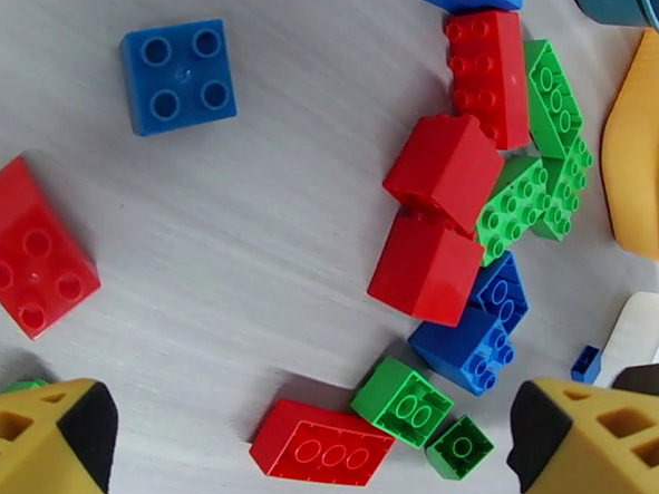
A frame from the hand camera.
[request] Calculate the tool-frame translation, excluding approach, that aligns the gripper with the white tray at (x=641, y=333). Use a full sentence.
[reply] In the gripper's frame, pointing the fingers straight at the white tray at (x=641, y=333) calls for a shift of 34.0 centimetres right and 19.2 centimetres down.
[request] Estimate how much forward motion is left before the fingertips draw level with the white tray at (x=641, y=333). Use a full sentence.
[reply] The forward offset of the white tray from the gripper's fingertips along the gripper's pointing direction is 18.7 centimetres.
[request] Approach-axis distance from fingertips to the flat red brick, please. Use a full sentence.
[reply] Along the gripper's pointing direction, the flat red brick lies ahead of the fingertips by 5.8 centimetres.
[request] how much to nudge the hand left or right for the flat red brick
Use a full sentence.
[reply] To be in line with the flat red brick, the fingertips should slide 0.9 centimetres right.
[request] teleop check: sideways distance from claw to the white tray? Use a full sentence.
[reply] With respect to the gripper tips, the lateral displacement of the white tray is 34.0 centimetres right.
